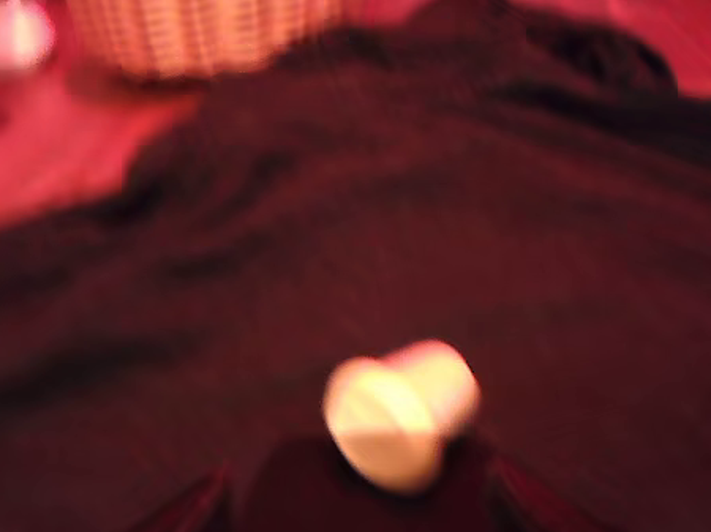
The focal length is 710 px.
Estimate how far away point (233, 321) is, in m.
0.27
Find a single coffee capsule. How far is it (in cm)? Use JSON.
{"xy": [398, 411], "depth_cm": 20.2}
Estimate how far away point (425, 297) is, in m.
0.28
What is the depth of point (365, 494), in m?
0.21
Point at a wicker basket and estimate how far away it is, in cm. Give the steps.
Location: (215, 8)
Endpoints: (70, 10), (359, 10)
Size in the image = 359 - 70 = 289 px
Physical size: about 20.1 cm
Depth = focal length * physical size / size in the image = 710 * 20.1 / 289 = 49.4 cm
